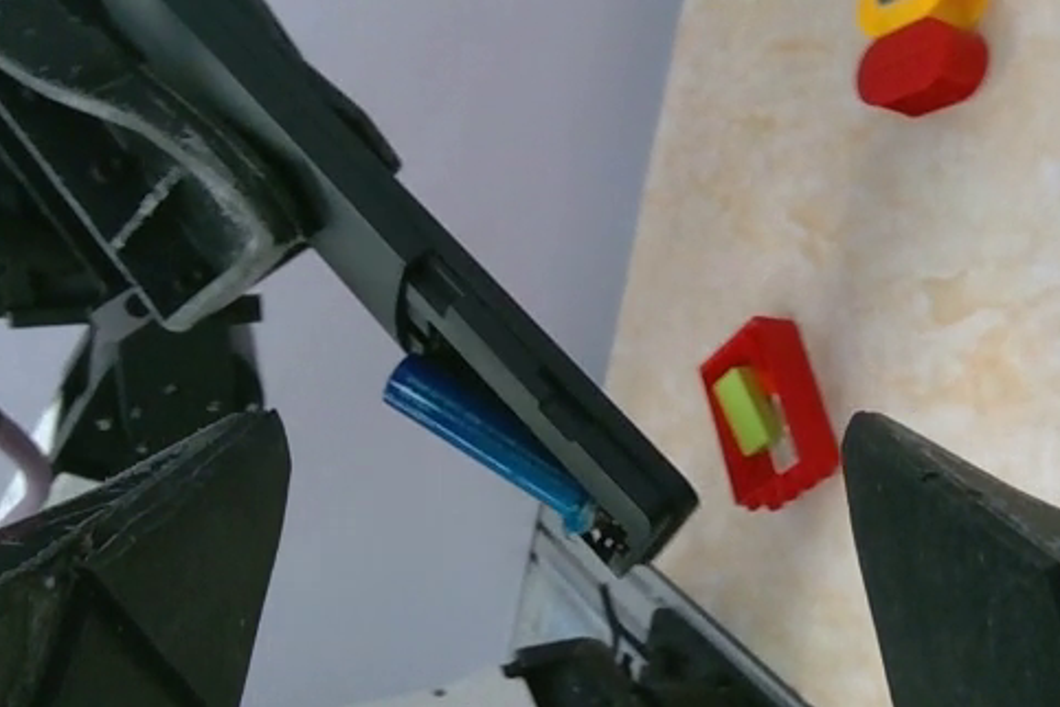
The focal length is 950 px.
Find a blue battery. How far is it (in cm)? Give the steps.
Position in the image: (431, 394)
Opposite edges: (397, 369), (593, 506)
Apparent size = √((593 − 397)² + (506 − 369)²) = 239 px
True size ≈ 4.0 cm
Depth = focal length × true size ÷ apparent size = 950 × 4.0 ÷ 239 = 15.9 cm
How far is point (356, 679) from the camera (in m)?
0.813
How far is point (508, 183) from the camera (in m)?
0.780
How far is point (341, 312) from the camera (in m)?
0.745
